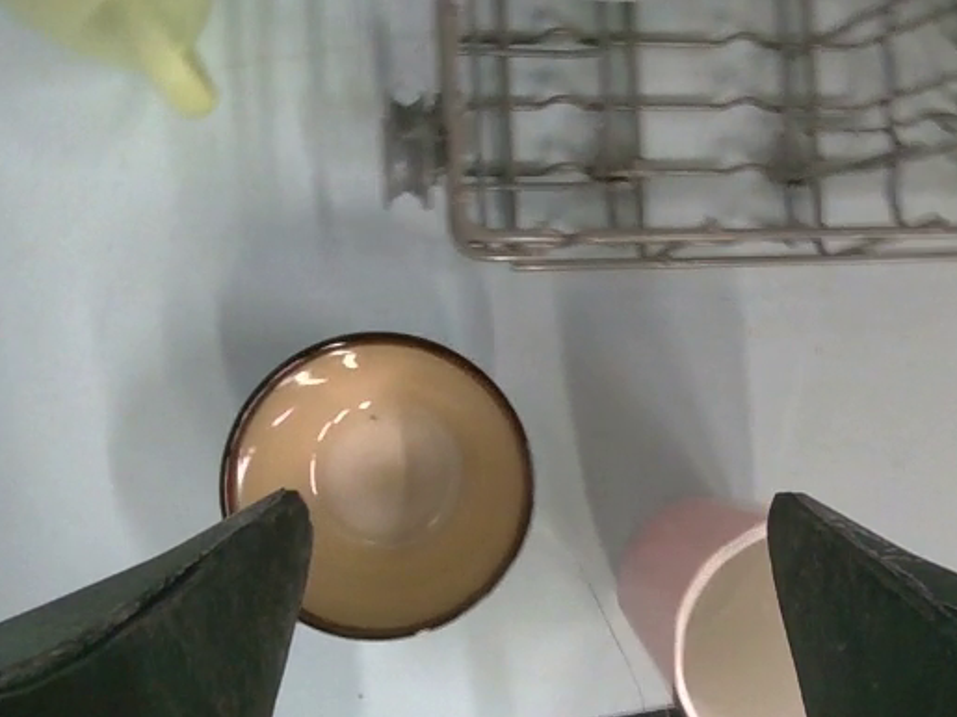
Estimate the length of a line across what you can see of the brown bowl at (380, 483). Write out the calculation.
True span ≈ 11.2 cm
Opposite edges: (291, 356), (474, 604)
Span in the image = √((474 - 291)² + (604 - 356)²) = 308 px
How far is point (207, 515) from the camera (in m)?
0.336
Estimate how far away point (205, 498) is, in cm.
33.6
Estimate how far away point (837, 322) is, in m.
0.380
